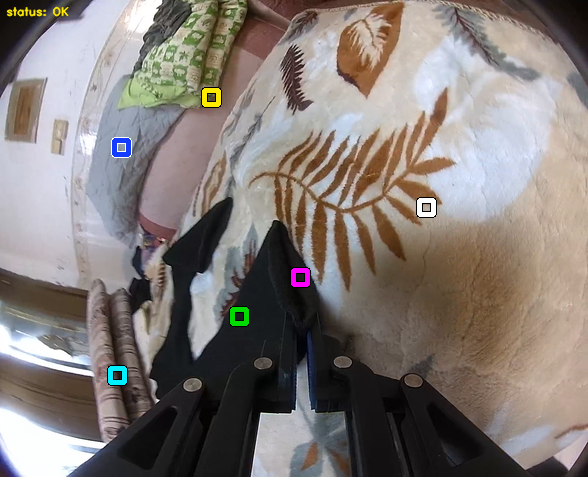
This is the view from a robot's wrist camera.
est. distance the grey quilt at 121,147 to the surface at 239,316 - 65.5 cm.
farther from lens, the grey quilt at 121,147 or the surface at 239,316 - The grey quilt at 121,147.
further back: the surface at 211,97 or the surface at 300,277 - The surface at 211,97.
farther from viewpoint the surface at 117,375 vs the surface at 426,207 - The surface at 117,375.
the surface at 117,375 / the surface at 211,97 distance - 88.3 cm.
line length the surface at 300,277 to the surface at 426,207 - 9.1 cm.
